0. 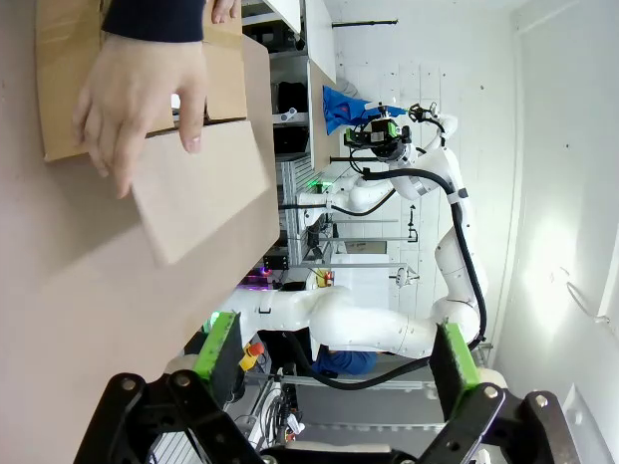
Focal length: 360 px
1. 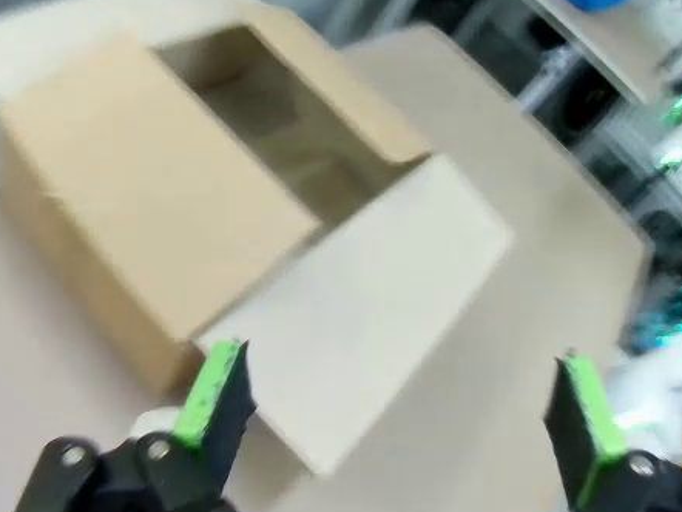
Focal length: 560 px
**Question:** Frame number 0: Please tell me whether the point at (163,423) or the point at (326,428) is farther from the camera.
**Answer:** The point at (326,428), it's more distant.

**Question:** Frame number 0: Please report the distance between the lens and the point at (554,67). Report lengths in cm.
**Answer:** The depth is 218 cm.

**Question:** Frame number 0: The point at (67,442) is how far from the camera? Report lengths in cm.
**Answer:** I'd estimate 29 cm.

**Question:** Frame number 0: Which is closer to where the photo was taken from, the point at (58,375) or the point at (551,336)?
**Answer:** The point at (58,375) is closer.

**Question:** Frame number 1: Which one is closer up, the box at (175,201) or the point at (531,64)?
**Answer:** It looks like the box at (175,201) is nearer.

